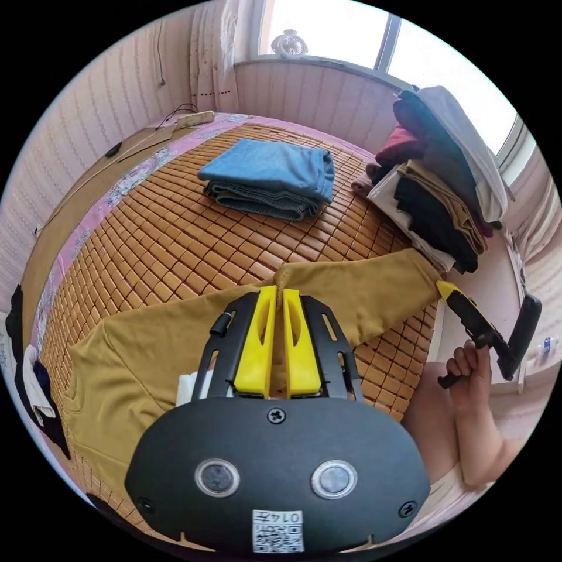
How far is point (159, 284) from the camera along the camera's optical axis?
9.64 inches

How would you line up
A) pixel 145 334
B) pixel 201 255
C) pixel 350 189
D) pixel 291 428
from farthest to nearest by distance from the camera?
pixel 350 189
pixel 201 255
pixel 145 334
pixel 291 428

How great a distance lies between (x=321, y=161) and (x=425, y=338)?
0.449 metres

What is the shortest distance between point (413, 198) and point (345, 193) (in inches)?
7.04

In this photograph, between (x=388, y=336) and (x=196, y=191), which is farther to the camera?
(x=196, y=191)

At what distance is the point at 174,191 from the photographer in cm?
33.3

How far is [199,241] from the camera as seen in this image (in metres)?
0.284

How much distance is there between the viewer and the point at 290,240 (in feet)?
0.976

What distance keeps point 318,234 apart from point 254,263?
0.449 feet

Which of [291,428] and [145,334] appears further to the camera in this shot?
[145,334]

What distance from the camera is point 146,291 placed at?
236 mm

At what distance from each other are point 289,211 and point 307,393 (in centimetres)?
31.8

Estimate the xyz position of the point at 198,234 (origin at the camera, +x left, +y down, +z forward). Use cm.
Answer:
(16.9, -10.3, 28.9)

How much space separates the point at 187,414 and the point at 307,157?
18.48 inches

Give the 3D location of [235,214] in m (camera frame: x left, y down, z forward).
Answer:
(0.100, -0.149, 0.312)

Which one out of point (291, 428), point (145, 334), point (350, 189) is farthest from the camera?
point (350, 189)

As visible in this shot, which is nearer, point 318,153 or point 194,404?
point 194,404

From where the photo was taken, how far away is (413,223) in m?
0.263

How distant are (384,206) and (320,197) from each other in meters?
0.146

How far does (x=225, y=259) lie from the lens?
0.896 ft

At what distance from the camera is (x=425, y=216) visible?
0.767 feet

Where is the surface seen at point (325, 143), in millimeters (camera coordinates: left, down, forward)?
(-163, -561, 488)

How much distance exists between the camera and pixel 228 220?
305mm
